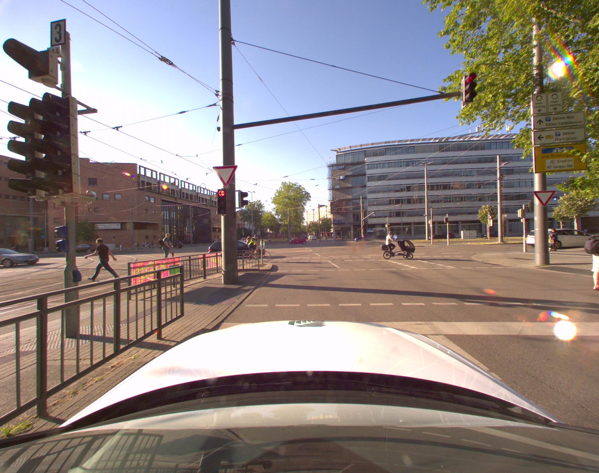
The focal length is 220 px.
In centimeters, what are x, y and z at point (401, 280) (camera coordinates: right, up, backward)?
(326, -150, -748)

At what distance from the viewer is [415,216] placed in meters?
58.2

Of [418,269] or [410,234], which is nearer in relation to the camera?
[418,269]

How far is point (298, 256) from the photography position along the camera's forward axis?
1752 centimetres

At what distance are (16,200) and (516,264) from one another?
86.2 meters

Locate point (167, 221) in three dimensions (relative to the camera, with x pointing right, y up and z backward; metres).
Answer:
(-38.05, 3.90, -62.72)

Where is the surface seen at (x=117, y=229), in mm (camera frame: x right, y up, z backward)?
(-43952, 1369, -52753)

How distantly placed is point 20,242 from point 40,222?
5968 millimetres

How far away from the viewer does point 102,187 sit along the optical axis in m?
52.2

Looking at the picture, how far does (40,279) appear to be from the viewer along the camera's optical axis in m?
10.2

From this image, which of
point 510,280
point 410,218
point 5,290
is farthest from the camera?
point 410,218

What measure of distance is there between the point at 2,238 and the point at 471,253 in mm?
88391

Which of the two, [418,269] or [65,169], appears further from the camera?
[418,269]

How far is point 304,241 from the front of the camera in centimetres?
4816

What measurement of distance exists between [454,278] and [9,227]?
86472 millimetres

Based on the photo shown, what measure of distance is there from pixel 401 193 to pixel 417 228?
33.9 ft

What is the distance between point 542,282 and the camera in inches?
272

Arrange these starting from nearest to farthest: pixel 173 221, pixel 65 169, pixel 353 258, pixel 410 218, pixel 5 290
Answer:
pixel 65 169, pixel 5 290, pixel 353 258, pixel 410 218, pixel 173 221

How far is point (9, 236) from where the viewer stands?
51.7 metres

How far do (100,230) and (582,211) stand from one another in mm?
83751

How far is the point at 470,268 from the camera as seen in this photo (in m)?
10.1

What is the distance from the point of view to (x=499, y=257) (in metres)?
13.6

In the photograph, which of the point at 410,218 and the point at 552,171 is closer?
the point at 552,171
